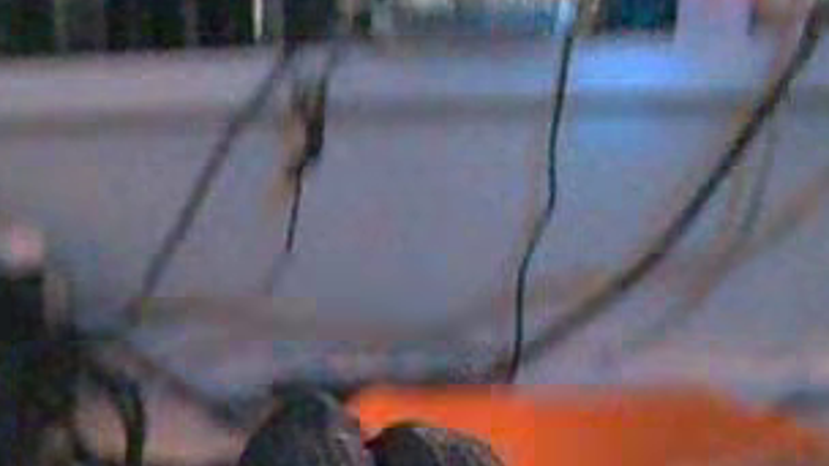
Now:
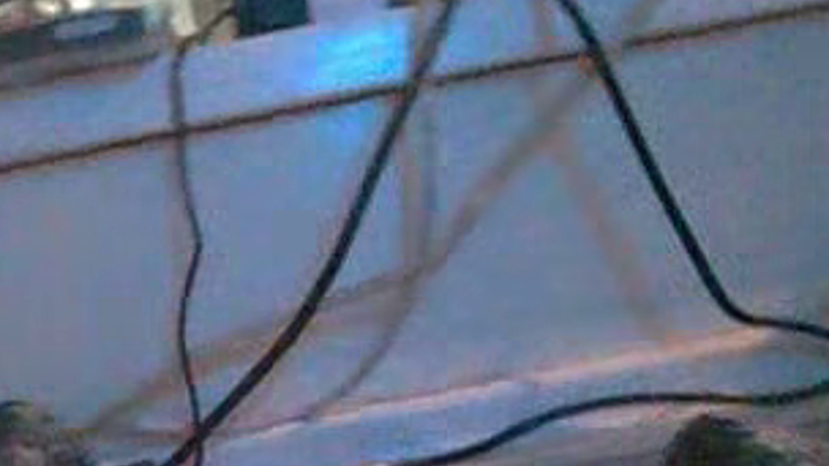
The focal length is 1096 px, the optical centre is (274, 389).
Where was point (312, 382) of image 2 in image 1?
[619, 331]
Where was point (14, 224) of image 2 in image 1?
[403, 158]
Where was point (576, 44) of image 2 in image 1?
out of view
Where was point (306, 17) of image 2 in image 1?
[676, 25]
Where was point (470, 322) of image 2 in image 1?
[766, 307]
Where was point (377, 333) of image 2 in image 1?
[683, 302]
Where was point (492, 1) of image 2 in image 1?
out of view
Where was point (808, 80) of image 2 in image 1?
out of view
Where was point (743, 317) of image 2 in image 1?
out of view
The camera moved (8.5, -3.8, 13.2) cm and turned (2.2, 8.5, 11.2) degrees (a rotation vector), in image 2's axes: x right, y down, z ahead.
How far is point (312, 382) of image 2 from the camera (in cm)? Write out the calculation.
Match in image 1: (619, 331)
Lens distortion: small
Corrected for the turn = (619, 331) rotated by (-2.2, -8.5, -11.2) degrees = (435, 326)
Disparity in x = 435 - 312 = 123 px
Pixels from centre = 435 - 274 = 161 px
Depth = (focal length * move right - pixels from centre * move ahead) / disparity = (1096 * 8.5 - 161 * 13.2) / 123 = (9316 - 2125.2) / 123 = 7190.8 / 123 = 58.5 cm
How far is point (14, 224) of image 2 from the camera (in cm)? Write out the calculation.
Match in image 1: (403, 158)
Lens distortion: small
Corrected for the turn = (403, 158) rotated by (-2.2, -8.5, -11.2) degrees = (198, 198)
Disparity in x = 198 - 14 = 184 px
Pixels from centre = 198 - 274 = -76 px
Depth = (focal length * move right - pixels from centre * move ahead) / disparity = (1096 * 8.5 - (-76) * 13.2) / 184 = (9316 - (-1003.2)) / 184 = 10319.2 / 184 = 56.1 cm
